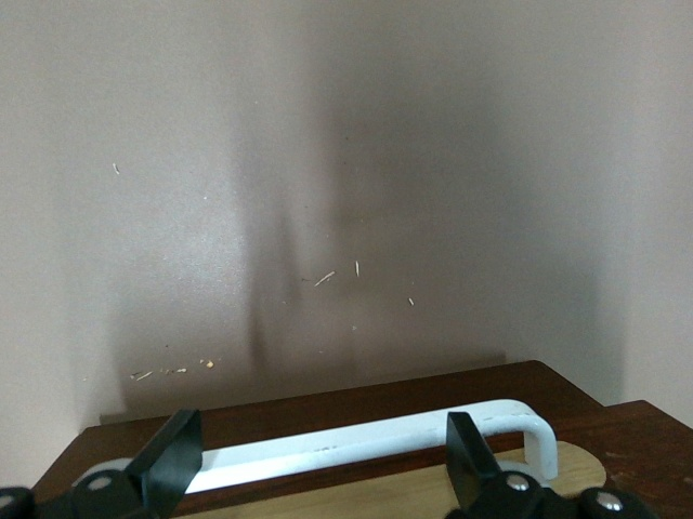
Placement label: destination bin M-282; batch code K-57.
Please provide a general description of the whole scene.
Two black gripper fingers are positioned at a white handle in the foreground, which is set against pale and dark brown wood-like surfaces. Behind it is a glossy greyish surface with soft shadows and reflections. Small pale slivers and crumbs are scattered across that surface.
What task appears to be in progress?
Apparently grasping or using a handled object.
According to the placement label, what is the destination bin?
The destination bin is M-282.
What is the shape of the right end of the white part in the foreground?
It bends downward in a rounded curve.
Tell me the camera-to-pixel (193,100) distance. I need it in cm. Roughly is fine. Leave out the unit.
26
